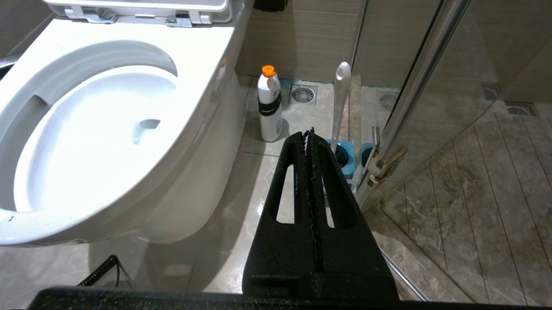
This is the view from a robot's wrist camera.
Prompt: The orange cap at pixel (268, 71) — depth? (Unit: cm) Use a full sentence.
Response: Judging by eye, the orange cap at pixel (268, 71) is 70.6 centimetres from the camera.

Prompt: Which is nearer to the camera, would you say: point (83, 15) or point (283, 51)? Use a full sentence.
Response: Measured from the camera, the closer of point (83, 15) and point (283, 51) is point (83, 15).

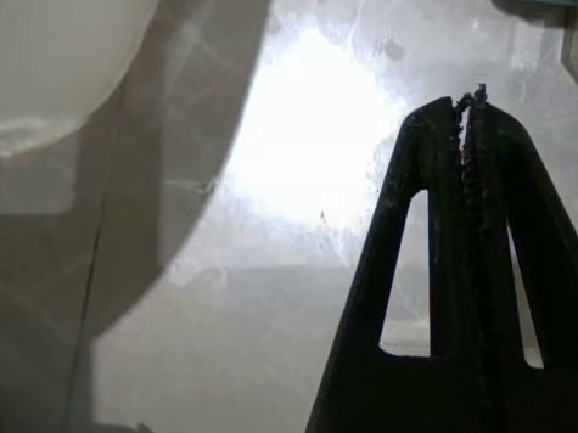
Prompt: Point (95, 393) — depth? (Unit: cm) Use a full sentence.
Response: Judging by eye, point (95, 393) is 64.5 centimetres from the camera.

